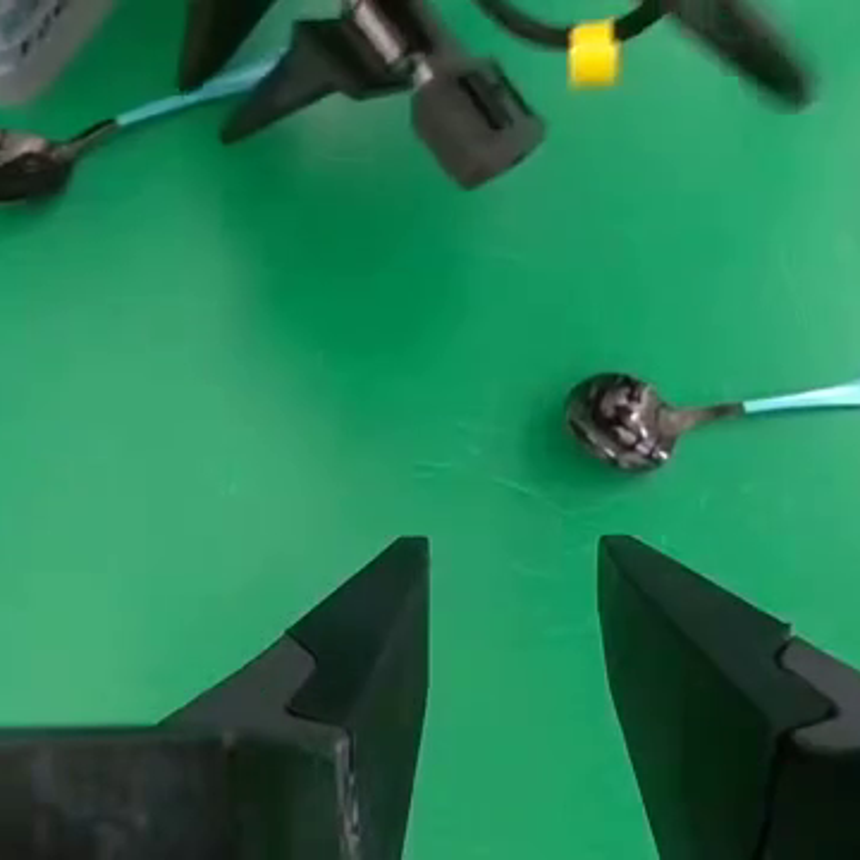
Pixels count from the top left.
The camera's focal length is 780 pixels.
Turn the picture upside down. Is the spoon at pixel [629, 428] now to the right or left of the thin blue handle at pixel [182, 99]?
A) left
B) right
A)
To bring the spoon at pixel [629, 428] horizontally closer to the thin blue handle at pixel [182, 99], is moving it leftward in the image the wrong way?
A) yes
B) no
B)
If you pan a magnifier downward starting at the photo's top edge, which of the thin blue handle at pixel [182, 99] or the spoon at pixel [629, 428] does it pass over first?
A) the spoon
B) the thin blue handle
B)
